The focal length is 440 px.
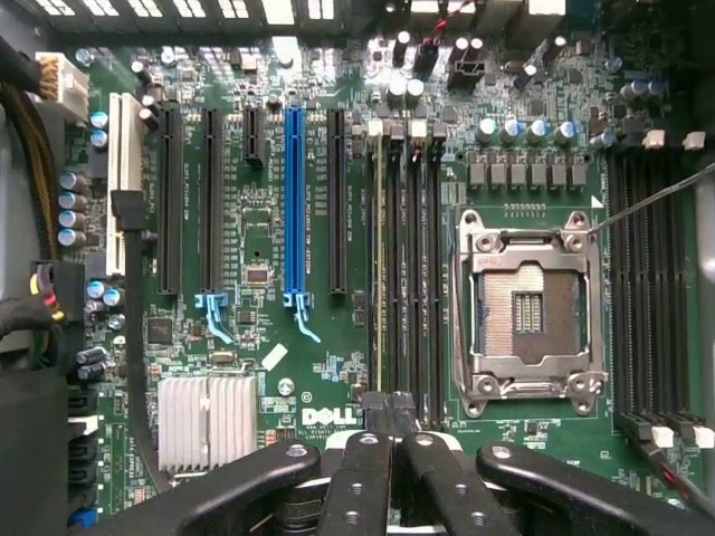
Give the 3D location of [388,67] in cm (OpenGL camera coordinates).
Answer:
(1.6, 10.6, -22.4)

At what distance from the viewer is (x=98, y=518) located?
210mm

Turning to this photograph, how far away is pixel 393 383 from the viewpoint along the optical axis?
0.702ft

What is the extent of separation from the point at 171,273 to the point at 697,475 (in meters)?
0.28

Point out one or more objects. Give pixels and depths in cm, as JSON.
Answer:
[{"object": "socket", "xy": [524, 307], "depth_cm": 22.0}]

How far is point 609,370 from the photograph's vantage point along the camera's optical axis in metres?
0.22

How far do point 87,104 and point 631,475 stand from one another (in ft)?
1.09

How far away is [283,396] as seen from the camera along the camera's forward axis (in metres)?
0.22

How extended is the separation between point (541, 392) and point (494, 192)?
10.2cm

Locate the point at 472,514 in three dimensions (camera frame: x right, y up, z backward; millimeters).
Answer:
(20, -42, -76)

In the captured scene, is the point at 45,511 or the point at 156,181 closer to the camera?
the point at 45,511

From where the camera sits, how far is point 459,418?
0.22 m

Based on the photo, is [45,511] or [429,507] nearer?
[429,507]

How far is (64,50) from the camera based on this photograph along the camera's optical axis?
21.8 centimetres

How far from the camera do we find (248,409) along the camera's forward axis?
0.21m

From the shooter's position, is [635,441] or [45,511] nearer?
[45,511]

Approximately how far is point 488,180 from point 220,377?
6.51 inches

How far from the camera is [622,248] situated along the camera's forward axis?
0.22 metres
